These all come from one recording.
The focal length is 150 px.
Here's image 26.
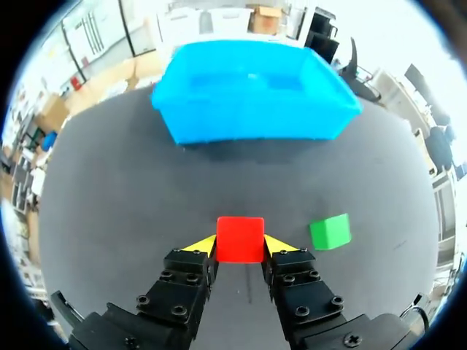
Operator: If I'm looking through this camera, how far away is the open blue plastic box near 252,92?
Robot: Around 115 millimeters
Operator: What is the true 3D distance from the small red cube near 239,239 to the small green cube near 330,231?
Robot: Around 85 millimeters
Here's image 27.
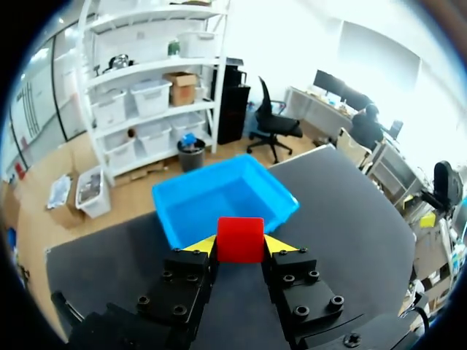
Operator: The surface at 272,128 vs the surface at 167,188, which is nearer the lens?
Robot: The surface at 167,188
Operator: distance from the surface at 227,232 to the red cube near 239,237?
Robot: Around 8 millimeters
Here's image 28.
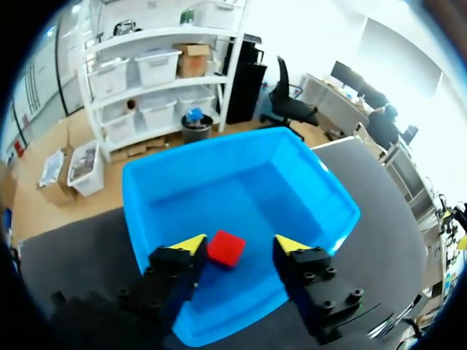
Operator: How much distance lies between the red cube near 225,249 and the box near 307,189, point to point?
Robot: Around 144 millimeters
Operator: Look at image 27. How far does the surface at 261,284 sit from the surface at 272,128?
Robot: Around 1339 millimeters
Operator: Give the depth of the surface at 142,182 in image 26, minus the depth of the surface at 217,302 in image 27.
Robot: -40 millimeters
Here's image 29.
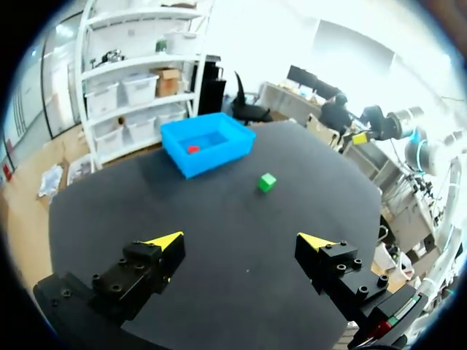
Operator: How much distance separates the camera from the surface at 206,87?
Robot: Around 1500 millimeters
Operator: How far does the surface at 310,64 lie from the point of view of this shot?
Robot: Around 2309 millimeters
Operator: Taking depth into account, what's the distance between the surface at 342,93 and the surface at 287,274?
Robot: Around 2333 millimeters
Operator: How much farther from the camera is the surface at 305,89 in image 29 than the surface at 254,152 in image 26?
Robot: 2382 millimeters
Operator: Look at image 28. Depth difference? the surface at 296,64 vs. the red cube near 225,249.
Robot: Around 1554 millimeters
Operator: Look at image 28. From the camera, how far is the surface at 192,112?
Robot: Around 1060 millimeters
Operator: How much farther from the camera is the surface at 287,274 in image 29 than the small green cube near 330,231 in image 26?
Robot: 124 millimeters
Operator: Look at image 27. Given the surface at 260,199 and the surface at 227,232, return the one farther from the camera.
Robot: The surface at 260,199
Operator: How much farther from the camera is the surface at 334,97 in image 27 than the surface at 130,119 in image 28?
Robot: 1337 millimeters
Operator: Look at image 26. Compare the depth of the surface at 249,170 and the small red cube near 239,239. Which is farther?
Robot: The surface at 249,170
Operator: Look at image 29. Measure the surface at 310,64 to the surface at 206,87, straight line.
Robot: Around 2428 millimeters
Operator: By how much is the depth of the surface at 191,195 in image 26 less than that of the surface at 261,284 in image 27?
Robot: 72 millimeters
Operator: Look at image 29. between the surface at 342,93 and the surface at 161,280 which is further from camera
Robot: The surface at 342,93
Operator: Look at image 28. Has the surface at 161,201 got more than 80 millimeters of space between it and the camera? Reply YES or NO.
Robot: YES
